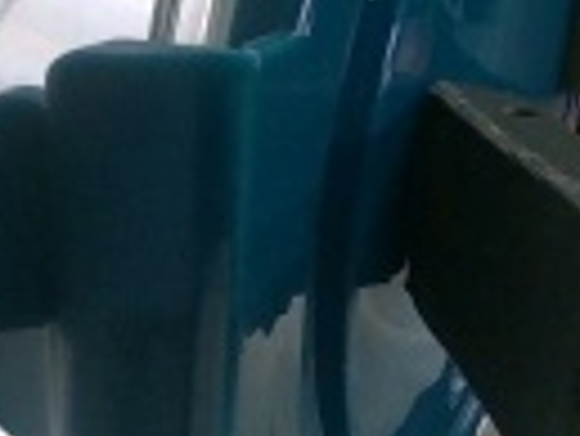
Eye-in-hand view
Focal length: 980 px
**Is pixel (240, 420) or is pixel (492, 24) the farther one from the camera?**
pixel (492, 24)

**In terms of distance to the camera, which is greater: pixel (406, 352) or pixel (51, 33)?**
pixel (406, 352)

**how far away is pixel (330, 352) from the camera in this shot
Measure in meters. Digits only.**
0.117

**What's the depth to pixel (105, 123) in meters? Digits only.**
0.090

